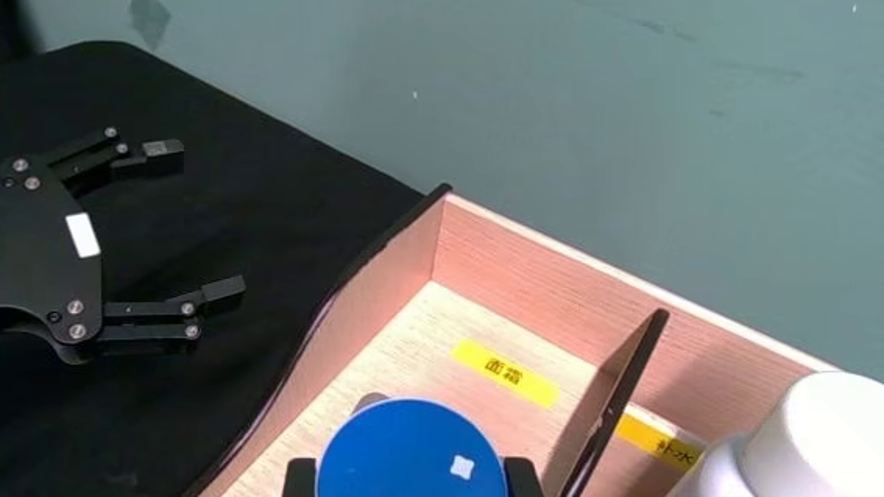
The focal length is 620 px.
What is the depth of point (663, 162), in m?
0.384
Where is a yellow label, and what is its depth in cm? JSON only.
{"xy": [473, 354], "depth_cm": 28.7}
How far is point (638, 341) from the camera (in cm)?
25.8
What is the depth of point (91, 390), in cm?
35.7
